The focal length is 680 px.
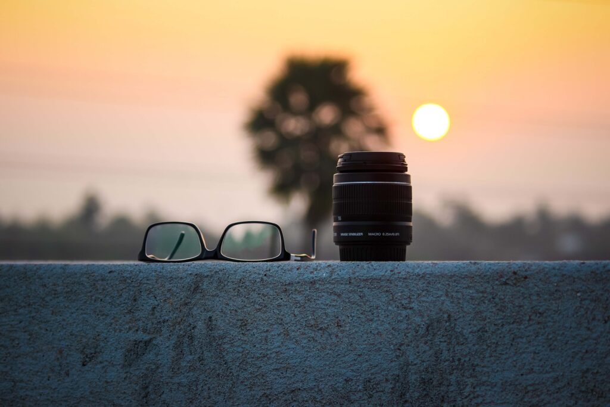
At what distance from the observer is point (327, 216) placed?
2412 centimetres

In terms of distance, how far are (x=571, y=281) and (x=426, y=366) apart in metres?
0.48

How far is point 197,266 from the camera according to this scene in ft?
6.63

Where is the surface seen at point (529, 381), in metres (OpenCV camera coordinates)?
(0.63, 0.50, 1.91)

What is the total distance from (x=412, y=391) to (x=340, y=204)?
1.93 ft

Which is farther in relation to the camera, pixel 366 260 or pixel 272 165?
pixel 272 165

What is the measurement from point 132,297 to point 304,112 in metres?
23.4

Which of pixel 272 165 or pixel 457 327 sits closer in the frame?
pixel 457 327

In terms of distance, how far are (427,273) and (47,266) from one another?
1.14 m

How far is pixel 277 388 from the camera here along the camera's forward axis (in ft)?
6.47

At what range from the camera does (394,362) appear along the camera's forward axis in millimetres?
1936

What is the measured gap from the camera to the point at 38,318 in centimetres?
204

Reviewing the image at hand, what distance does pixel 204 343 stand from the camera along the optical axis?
78.2 inches

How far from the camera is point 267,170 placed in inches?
962

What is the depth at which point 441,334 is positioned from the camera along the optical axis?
6.32ft

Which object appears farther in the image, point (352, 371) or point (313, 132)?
point (313, 132)

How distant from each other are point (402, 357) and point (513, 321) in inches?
12.8

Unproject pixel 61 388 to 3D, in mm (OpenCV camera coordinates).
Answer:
(-728, 553, 2033)

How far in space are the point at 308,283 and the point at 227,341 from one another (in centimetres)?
29

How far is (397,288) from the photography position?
1.94 meters

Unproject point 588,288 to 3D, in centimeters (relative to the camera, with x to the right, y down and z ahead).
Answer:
(80, 24, 193)
